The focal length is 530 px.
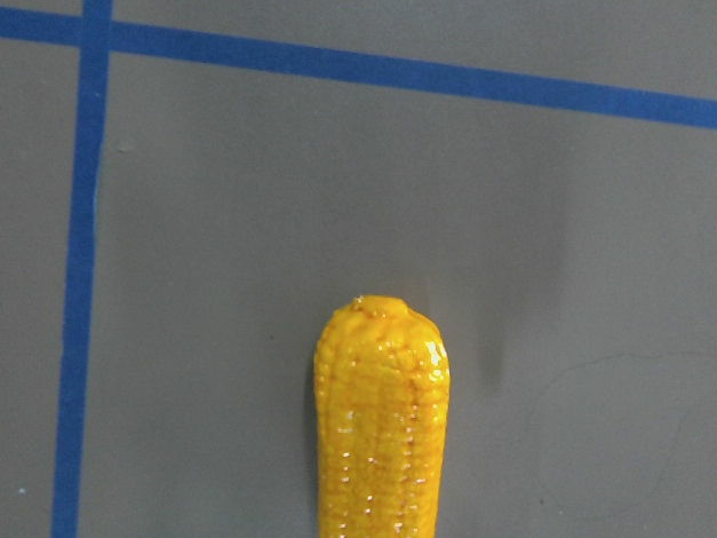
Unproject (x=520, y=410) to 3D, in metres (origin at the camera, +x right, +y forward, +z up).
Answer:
(0.064, 0.209, -0.056)

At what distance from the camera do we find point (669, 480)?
0.714 ft

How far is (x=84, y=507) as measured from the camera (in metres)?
0.208

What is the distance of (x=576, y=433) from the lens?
0.696 ft

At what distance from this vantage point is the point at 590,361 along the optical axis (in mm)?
207

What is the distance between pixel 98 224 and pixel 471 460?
16.8 centimetres

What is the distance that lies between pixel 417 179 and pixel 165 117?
9.2 centimetres

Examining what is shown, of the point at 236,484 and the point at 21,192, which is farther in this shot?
the point at 236,484

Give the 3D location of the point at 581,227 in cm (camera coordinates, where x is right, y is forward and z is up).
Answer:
(8.4, 19.8, 1.6)

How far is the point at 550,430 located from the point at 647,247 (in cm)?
8.1

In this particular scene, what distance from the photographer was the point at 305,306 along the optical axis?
0.198 m

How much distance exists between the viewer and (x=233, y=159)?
18.8 cm

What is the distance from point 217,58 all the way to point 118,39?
0.034 meters

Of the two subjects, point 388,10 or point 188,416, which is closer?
point 388,10

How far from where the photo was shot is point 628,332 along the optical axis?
20.6 cm

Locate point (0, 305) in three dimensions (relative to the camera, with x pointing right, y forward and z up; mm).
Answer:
(-131, 193, -13)

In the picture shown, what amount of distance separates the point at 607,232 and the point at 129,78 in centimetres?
18.1

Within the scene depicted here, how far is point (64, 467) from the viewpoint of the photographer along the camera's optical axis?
0.672 ft

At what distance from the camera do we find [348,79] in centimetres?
18.5

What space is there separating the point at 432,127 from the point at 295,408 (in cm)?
11.7

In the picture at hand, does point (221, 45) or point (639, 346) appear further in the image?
point (639, 346)
